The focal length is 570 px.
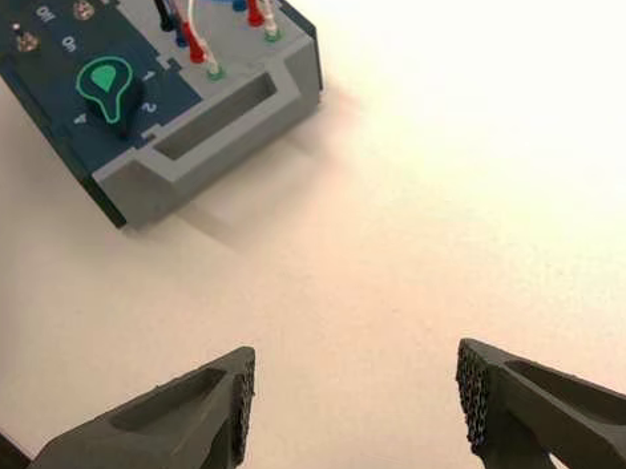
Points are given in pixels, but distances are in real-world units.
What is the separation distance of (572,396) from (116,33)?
1.531 feet

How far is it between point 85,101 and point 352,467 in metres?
0.33

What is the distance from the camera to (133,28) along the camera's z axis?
47.1 cm

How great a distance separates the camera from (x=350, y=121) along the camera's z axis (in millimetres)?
512

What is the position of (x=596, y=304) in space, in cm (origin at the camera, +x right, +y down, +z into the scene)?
(21.2, 5.3, 41.4)

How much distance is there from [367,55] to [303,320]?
0.27 m

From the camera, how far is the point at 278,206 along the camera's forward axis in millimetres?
480

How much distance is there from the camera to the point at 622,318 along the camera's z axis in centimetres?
40.8

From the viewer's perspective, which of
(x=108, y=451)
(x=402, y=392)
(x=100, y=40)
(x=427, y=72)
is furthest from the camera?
(x=427, y=72)

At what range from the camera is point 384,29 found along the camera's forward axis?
556 mm

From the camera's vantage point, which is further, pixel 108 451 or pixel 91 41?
pixel 91 41

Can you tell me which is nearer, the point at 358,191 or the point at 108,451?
the point at 108,451

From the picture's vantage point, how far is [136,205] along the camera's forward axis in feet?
1.49

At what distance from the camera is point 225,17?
0.47 meters

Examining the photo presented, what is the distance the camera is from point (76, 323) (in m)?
0.45

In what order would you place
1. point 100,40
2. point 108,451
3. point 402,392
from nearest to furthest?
point 108,451 → point 402,392 → point 100,40

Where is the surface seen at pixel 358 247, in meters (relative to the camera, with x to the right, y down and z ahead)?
(0.037, 0.011, 0.456)

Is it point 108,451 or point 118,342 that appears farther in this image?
point 118,342

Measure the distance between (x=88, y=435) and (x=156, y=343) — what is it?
1.204 feet

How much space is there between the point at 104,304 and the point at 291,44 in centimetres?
25.5

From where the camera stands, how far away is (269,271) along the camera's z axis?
455mm

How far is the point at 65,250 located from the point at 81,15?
0.647ft

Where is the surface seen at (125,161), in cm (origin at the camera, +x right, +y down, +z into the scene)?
(-13.5, -5.3, 41.4)
